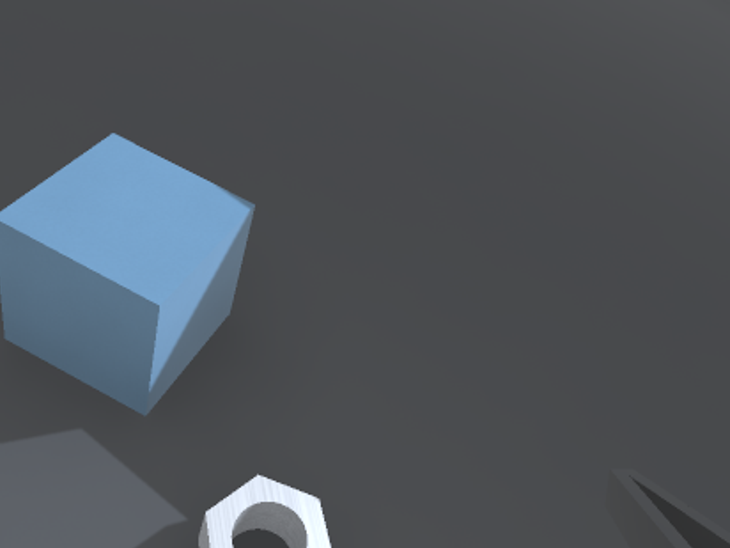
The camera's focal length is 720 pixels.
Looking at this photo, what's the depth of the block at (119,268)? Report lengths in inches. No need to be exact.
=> 6 in
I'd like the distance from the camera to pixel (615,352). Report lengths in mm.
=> 247 mm
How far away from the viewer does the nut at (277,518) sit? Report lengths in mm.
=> 164 mm
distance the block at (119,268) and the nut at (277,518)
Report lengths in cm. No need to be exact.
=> 7 cm
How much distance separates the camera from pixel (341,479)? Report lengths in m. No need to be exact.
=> 0.18 m
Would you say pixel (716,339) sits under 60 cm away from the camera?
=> yes
